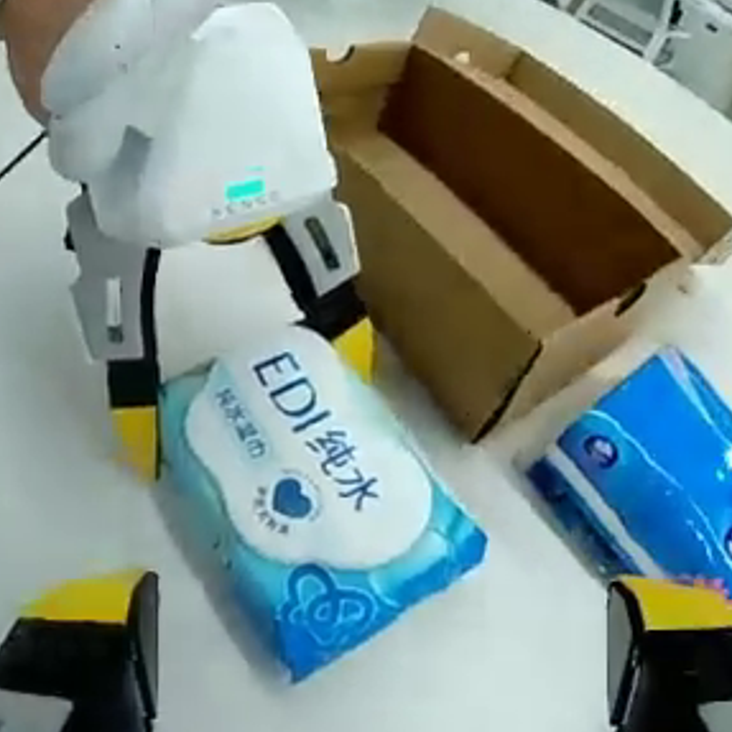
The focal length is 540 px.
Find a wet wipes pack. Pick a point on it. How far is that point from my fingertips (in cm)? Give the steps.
Where the fingertips would meet: pixel (409, 562), depth ≈ 12.8 cm
Wet wipes pack: pixel (330, 519), depth ≈ 18.5 cm
Ahead = object depth - fingertip depth = 18.5 - 12.8 = 5.7 cm
Right of the fingertips ≈ -2.3 cm
Down from the fingertips ≈ 0.8 cm
Distance = sqrt(ahead^2 + right^2 + down^2) = sqrt(5.7^2 + (-2.3)^2 + 0.8^2) = 6.2 cm
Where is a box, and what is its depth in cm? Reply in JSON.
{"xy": [521, 218], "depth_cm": 38.0}
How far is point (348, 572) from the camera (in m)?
0.18
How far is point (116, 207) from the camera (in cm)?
12.9
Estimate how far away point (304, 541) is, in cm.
18.0
